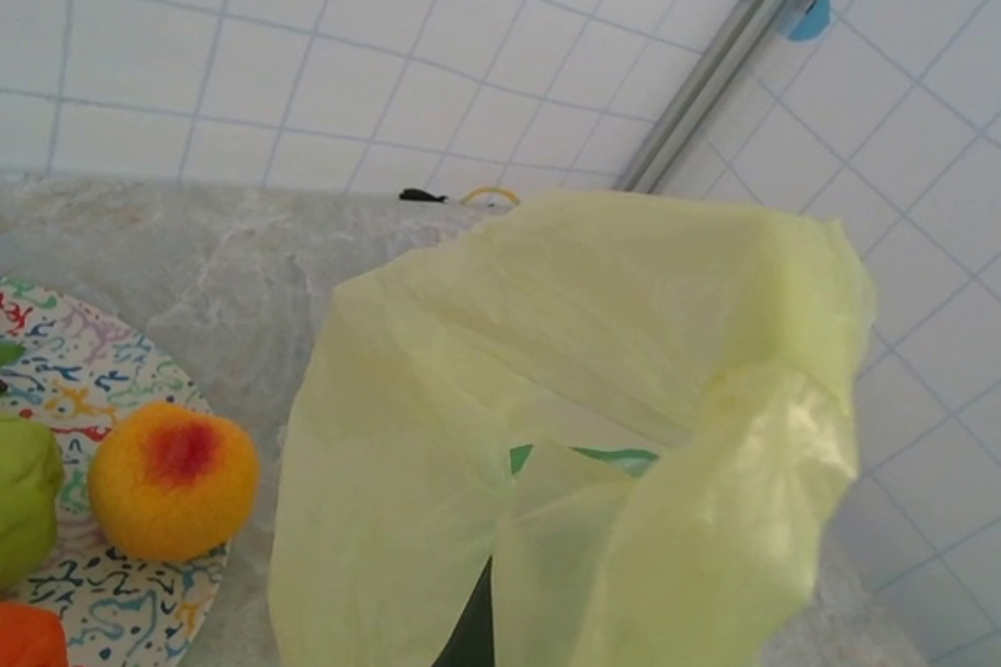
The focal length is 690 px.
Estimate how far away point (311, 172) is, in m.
0.555
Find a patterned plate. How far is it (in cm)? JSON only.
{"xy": [78, 348], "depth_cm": 34.6}
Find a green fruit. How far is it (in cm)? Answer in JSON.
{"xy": [6, 500], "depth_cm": 23.4}
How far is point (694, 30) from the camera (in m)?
0.644
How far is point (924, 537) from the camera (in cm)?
56.3
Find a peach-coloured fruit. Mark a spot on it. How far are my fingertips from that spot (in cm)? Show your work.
Where the fingertips would meet: at (544, 546), depth ≈ 9.6 cm
Peach-coloured fruit: at (172, 480), depth ≈ 26.7 cm
Ahead = object depth - fingertip depth = 26.7 - 9.6 = 17.1 cm
Right of the fingertips ≈ -14.2 cm
Down from the fingertips ≈ 3.4 cm
Total distance = √(ahead² + right² + down²) = √(17.1² + (-14.2)² + 3.4²) = 22.5 cm
